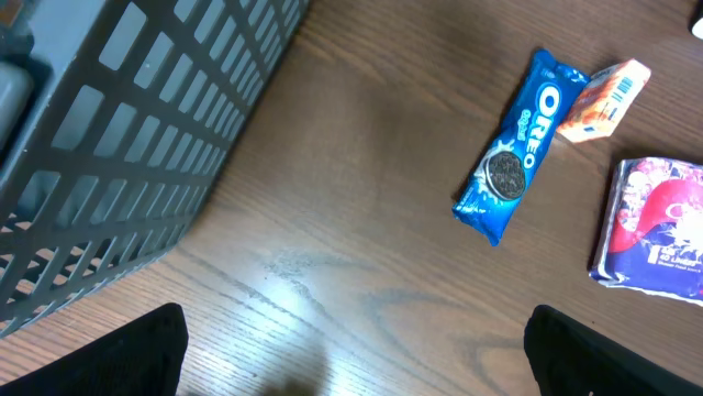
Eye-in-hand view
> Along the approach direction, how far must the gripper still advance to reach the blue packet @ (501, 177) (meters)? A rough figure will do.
0.25
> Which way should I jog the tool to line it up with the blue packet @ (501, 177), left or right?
right
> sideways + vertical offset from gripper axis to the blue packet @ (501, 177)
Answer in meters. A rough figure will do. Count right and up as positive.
0.14, -0.06
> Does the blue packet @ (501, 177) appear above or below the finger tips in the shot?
above
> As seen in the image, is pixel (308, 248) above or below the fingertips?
above
